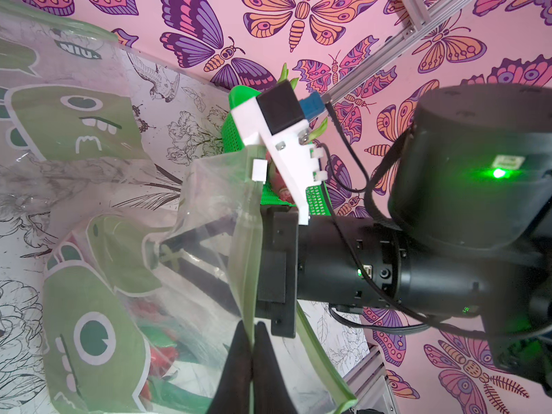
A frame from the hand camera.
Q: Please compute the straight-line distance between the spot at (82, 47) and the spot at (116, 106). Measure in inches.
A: approx. 7.3 inches
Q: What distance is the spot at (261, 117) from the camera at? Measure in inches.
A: approx. 6.2 inches
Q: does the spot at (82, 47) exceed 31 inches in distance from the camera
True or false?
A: false
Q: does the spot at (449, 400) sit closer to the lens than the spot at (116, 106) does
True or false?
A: false
